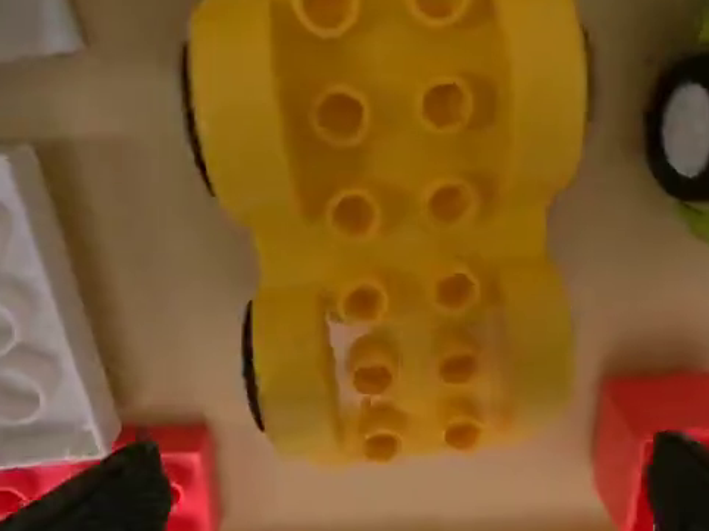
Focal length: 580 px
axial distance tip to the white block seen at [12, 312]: 2 cm
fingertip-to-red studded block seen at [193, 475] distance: 6 cm
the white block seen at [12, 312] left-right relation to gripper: Left
